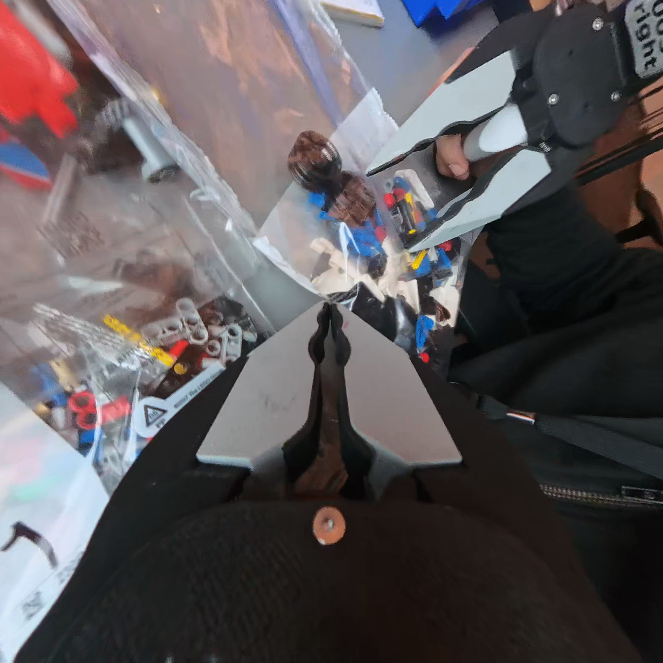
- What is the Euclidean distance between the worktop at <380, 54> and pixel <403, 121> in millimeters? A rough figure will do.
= 61
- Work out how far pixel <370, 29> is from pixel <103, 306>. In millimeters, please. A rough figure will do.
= 318
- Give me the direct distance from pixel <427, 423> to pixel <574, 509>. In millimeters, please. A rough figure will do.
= 197
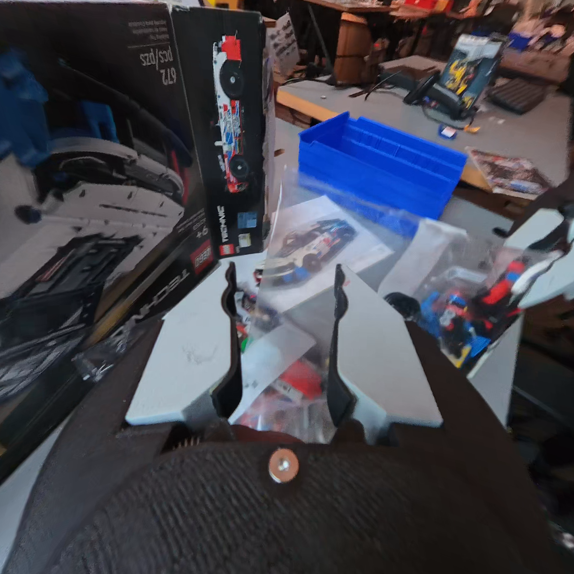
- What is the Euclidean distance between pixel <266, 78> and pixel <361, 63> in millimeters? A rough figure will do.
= 4292
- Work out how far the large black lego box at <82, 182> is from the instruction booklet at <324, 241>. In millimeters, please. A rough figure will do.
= 205
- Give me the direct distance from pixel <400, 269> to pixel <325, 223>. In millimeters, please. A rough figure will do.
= 254
